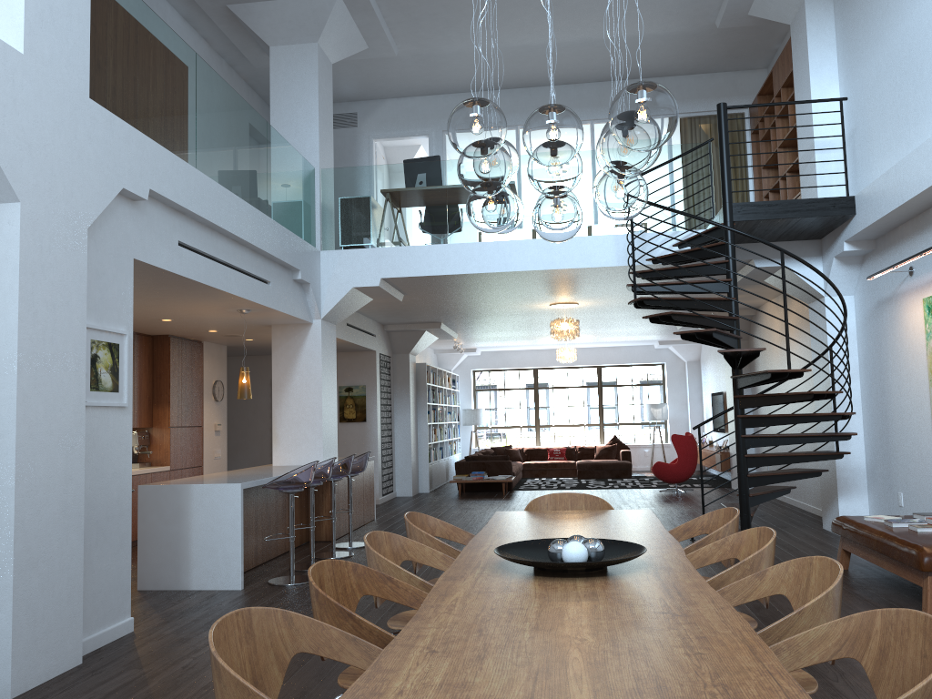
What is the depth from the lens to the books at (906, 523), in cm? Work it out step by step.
Opposite edges: (885, 524), (927, 522)
Real size across the view ≈ 31.4 cm
Apparent size = √((927 − 885)² + (524 − 522)²) = 42 px
Focal length ≈ 810 px
Distance = focal length × real size ÷ apparent size = 810 × 31.4 ÷ 42 = 605.6 cm
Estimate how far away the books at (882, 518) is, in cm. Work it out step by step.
Opposite edges: (864, 517), (901, 519)
Real size across the view ≈ 29.6 cm
Apparent size = √((901 − 864)² + (519 − 517)²) = 37 px
Distance = focal length × real size ÷ apparent size = 810 × 29.6 ÷ 37 = 648.0 cm
